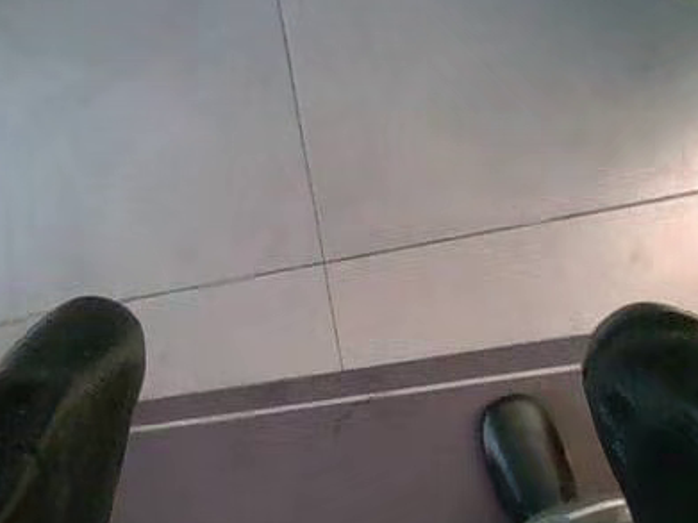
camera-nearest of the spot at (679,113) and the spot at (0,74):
the spot at (679,113)
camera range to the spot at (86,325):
88 mm
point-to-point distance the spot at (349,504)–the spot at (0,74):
556 mm
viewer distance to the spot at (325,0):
687 mm
